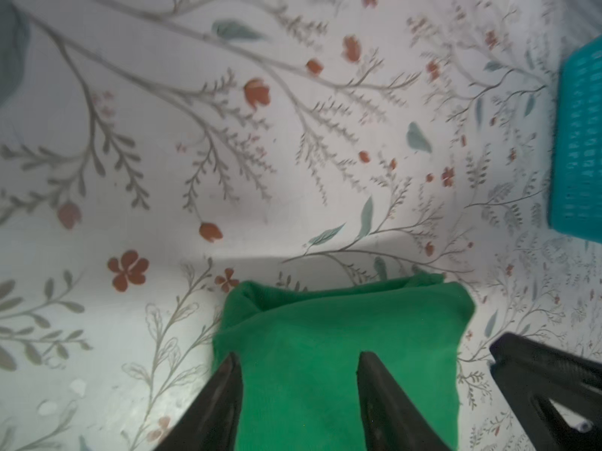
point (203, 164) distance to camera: 12.9 cm.
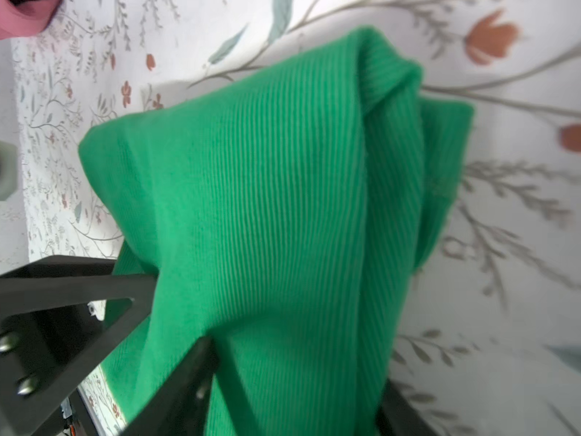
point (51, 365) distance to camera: 11.3 cm.
